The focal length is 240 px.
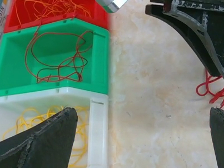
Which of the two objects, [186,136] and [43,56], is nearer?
[186,136]

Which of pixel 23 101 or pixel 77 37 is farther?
pixel 77 37

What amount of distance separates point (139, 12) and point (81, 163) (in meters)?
0.29

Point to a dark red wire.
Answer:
(60, 64)

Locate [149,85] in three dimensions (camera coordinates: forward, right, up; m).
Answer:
(0.390, 0.063, -0.002)

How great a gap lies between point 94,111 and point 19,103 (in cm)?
11.6

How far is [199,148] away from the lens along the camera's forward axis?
1.063 ft

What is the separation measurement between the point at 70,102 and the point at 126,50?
0.449 feet

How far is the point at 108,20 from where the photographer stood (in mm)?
437

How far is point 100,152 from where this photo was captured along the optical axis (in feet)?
1.12

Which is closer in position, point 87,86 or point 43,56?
point 87,86

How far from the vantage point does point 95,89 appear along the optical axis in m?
0.37

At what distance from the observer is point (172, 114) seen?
0.36 metres

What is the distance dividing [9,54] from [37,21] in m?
0.07

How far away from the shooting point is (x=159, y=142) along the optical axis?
0.35 meters

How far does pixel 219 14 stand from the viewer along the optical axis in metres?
0.22

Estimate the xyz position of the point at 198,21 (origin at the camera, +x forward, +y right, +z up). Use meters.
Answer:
(0.215, 0.081, 0.058)

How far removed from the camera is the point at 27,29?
0.43 metres
